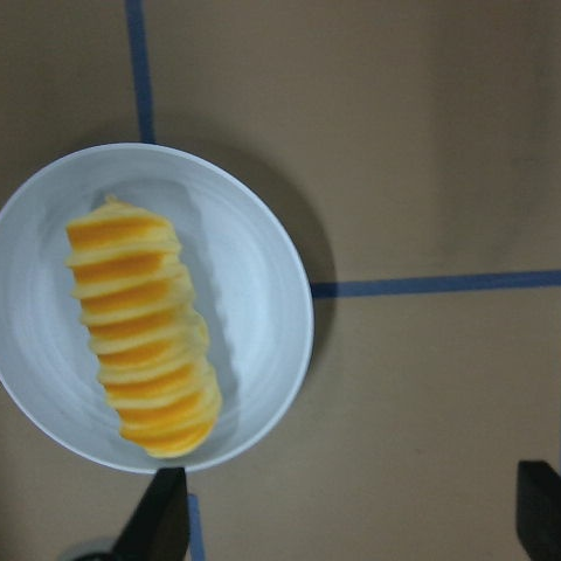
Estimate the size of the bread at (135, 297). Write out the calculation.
Real size ≈ 15.1 cm
Edges: (105, 202), (184, 453)
Size in pixels = √((184 - 105)² + (453 - 202)²) = 263 px
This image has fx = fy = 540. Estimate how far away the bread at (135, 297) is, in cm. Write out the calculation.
Depth = focal length · real size / size in pixels = 540 · 15.1 / 263 = 31.0 cm
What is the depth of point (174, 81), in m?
0.31
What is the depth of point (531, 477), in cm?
13.5
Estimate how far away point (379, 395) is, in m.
0.34
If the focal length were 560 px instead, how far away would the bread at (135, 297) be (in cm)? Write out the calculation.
Depth = focal length · real size / size in pixels = 560 · 15.1 / 263 = 32.2 cm
